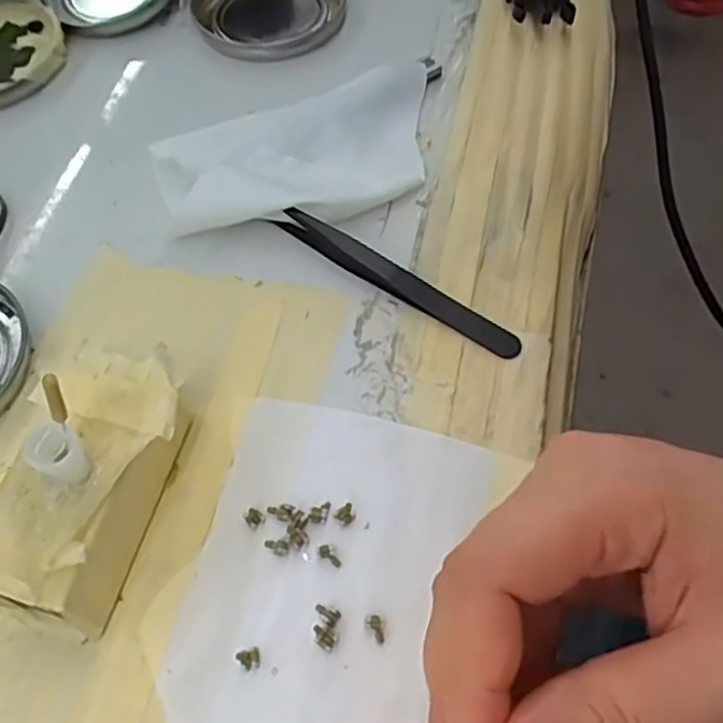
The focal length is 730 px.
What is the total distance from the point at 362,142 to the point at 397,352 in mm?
109

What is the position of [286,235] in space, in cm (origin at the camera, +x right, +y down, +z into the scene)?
(-3.1, -5.2, 29.9)

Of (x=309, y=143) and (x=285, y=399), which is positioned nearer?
(x=285, y=399)

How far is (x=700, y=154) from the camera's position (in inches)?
49.17

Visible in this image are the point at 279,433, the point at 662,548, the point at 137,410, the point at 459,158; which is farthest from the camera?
the point at 459,158

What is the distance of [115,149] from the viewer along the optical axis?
32.8 cm

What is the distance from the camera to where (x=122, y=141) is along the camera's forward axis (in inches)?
12.95

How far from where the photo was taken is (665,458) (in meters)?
0.165

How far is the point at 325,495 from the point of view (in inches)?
9.44

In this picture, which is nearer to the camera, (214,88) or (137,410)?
(137,410)

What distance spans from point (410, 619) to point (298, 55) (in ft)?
0.905

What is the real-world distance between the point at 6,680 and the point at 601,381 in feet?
3.571

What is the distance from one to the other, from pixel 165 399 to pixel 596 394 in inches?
42.09

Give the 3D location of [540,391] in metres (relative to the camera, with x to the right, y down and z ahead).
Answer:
(0.064, 0.011, 0.259)

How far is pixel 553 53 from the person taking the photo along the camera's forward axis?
0.338 m

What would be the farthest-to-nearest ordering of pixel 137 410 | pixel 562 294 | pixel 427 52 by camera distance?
pixel 427 52
pixel 562 294
pixel 137 410

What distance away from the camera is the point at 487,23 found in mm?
359

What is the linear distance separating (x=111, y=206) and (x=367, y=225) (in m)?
0.113

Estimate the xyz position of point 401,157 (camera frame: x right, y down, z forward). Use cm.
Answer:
(1.8, -9.0, 31.8)

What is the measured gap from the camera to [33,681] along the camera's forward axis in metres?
0.216

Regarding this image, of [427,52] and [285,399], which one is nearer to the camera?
[285,399]

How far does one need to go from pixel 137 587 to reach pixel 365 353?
0.111 meters

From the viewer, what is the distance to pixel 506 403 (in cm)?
25.6
